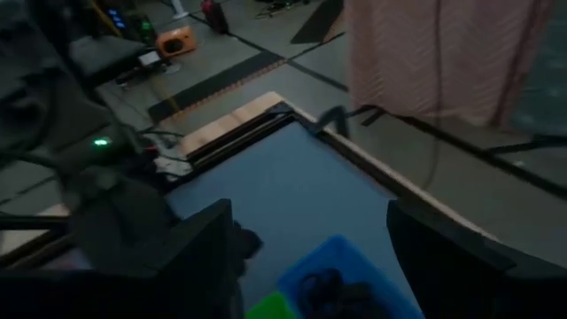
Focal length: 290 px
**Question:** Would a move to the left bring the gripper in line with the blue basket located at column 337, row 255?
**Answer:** no

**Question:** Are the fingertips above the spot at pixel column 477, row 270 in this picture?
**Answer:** Yes.

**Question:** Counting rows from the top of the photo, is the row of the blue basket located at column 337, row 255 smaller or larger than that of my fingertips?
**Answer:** The row number is larger for the blue basket located at column 337, row 255.

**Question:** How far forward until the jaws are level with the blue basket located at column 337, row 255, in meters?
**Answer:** Looks like 0.251 meters.

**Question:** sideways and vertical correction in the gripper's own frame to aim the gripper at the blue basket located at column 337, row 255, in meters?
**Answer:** Go 0.064 meters to the right and 0.220 meters down.

